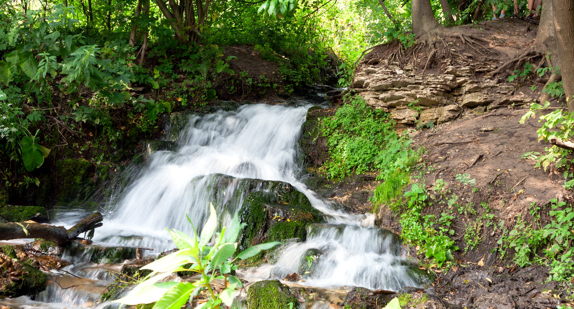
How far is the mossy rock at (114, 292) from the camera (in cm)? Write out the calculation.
Edge pixels: (117, 281), (102, 302)
True size ≈ 28.6 cm
Apparent size = √((117 - 102)² + (302 - 281)²) = 26 px
Focal length ≈ 380 px
Depth = focal length × true size / apparent size = 380 × 28.6 / 26 = 418.0 cm
